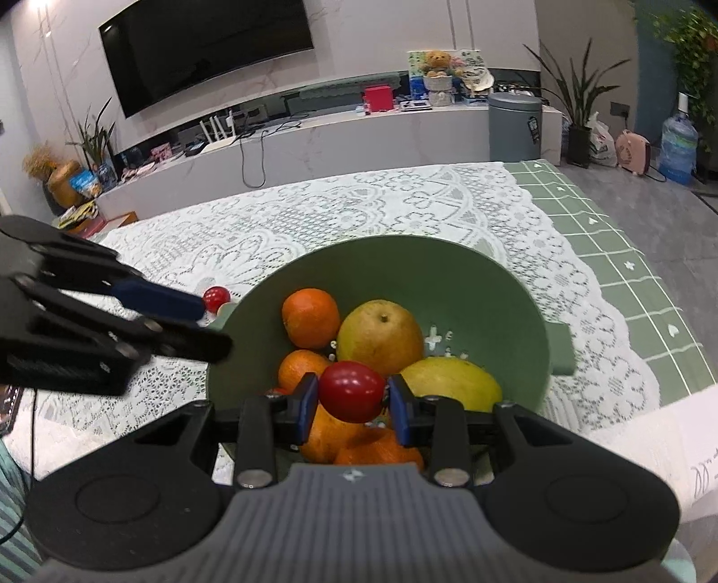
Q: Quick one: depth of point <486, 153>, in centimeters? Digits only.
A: 143.4
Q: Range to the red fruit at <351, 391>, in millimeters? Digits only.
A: 132
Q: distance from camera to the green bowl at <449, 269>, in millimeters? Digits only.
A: 237
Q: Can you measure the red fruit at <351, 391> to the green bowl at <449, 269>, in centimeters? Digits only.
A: 13.9
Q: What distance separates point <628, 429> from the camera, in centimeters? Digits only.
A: 17.1
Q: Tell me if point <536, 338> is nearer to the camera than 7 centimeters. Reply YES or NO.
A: NO
